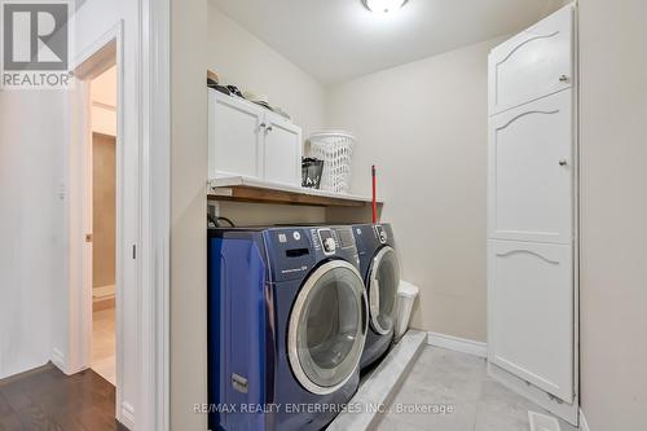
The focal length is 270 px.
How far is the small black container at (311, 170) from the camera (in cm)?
227.7
